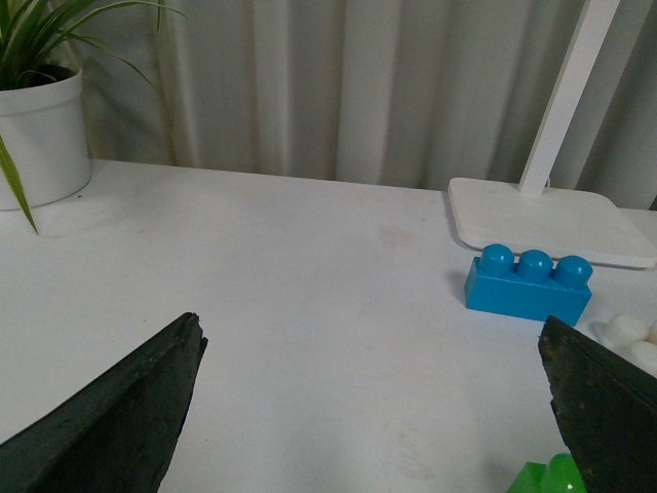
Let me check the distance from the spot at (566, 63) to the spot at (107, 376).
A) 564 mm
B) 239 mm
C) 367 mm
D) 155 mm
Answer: A)
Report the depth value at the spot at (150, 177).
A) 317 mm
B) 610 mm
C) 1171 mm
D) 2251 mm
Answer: B)
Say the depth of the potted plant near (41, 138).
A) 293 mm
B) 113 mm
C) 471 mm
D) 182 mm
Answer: C)
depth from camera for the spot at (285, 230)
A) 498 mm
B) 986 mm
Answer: A)
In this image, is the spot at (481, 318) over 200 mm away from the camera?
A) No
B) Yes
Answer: B)
